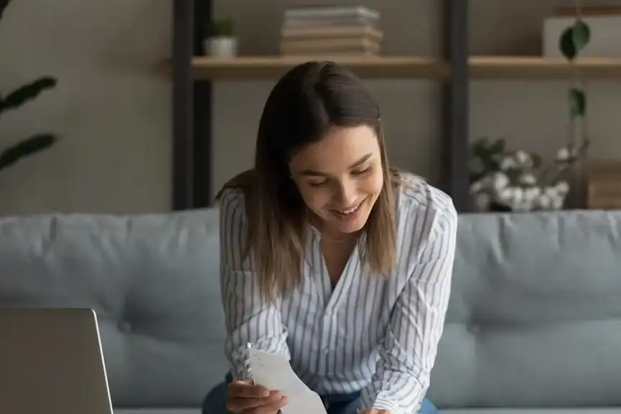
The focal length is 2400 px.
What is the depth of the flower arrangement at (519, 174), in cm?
586.4
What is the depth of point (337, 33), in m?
5.744
